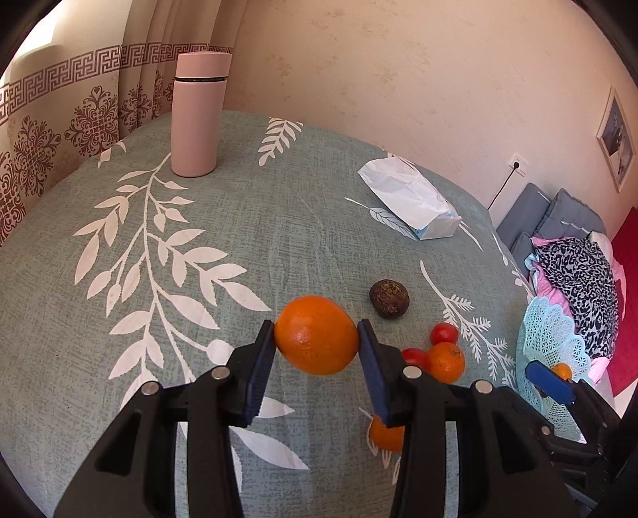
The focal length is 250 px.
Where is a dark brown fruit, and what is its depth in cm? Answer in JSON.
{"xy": [388, 295], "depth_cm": 20.9}
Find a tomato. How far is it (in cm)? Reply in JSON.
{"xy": [444, 331], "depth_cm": 20.0}
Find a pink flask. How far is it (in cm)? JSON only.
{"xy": [202, 72], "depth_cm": 17.9}
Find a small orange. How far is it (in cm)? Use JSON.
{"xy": [386, 438], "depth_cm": 11.9}
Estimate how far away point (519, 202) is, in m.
1.103
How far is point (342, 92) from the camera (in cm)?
81.1
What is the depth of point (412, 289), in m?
0.251
